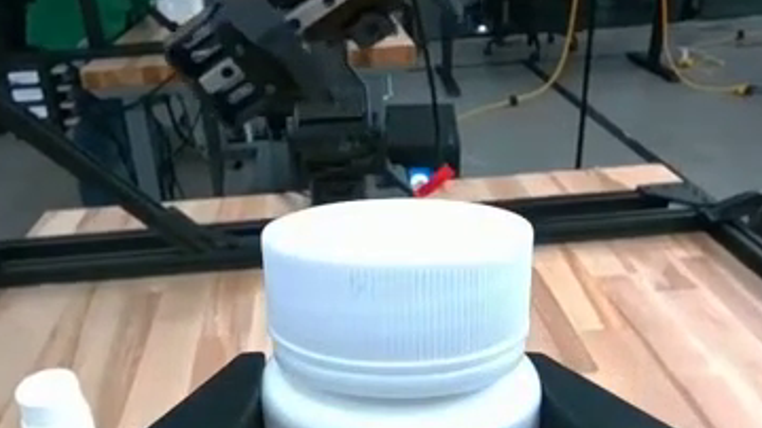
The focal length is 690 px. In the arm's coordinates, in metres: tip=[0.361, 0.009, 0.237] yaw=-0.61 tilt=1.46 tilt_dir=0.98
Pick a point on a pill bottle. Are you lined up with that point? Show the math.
Pill bottle: pixel (403, 393)
Spot straight below the gripper: (408, 389)
Gap right in the picture ≈ -0.002 m
Gap up in the picture ≈ -0.026 m
Picture right, in the arm's axes = (cos(yaw), sin(yaw)) = (cos(-0.61), sin(-0.61)) = (0.820, -0.573)
Picture up, in the arm's axes = (-sin(yaw), cos(yaw)) = (0.573, 0.820)
Move = gap right * picture right + gap up * picture up = -0.002 * (0.820, -0.573) + (-0.026) * (0.573, 0.820) = (-0.017, -0.020) m
Target = tip + move = (0.361, 0.009) + (-0.017, -0.020) = (0.344, -0.011) m
Length of the move = sqrt((-0.017)^2 + (-0.020)^2) = 0.026 m
Lined up (within 0.02 m)? 0.026 >= 0.02, so no
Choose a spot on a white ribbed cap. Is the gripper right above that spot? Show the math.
White ribbed cap: pixel (398, 274)
Spot straight below the gripper: (408, 389)
Gap right in the picture ≈ -0.002 m
Gap up in the picture ≈ -0.022 m (measured in the arm's xy plane; from this camera angle, the point appears above the landing spot)
Picture right, in the arm's axes = (cos(yaw), sin(yaw)) = (cos(-0.61), sin(-0.61)) = (0.820, -0.573)
Picture up, in the arm's axes = (-sin(yaw), cos(yaw)) = (0.573, 0.820)
Move = gap right * picture right + gap up * picture up = -0.002 * (0.820, -0.573) + (-0.022) * (0.573, 0.820) = (-0.014, -0.017) m
Target = tip + move = (0.361, 0.009) + (-0.014, -0.017) = (0.347, -0.008) m
Length of the move = sqrt((-0.014)^2 + (-0.017)^2) = 0.022 m
Lined up (within 0.02 m)? 0.022 >= 0.02, so no
